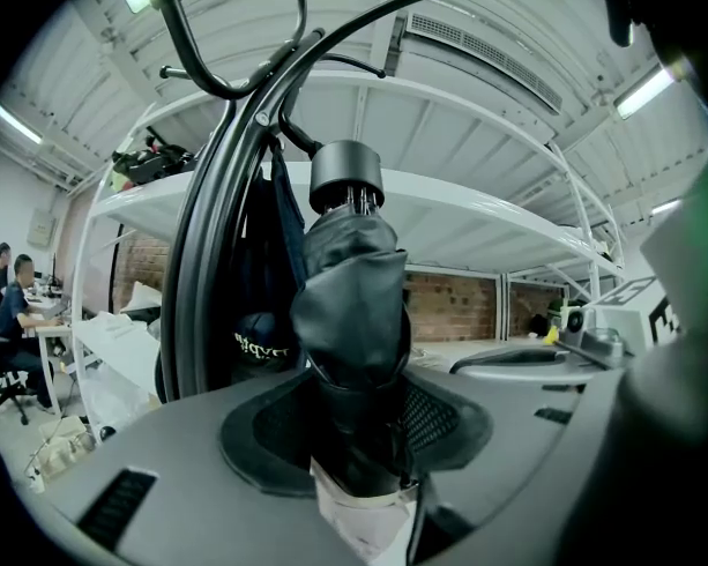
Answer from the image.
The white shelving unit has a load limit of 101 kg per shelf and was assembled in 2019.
Query: How far into the scene is the folded black umbrella seen at (x=349, y=299), counting from the camera?
Result: 3.0 in.
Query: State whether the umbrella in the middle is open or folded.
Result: The umbrella is folded.
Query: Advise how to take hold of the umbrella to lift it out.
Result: Grip its handle and lift gently.
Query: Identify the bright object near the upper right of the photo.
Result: A ceiling light.
Query: Depth to the spot at (x=382, y=258), please.
Result: 3.1 in.
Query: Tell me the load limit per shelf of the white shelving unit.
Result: The load limit is 101 kg per shelf.
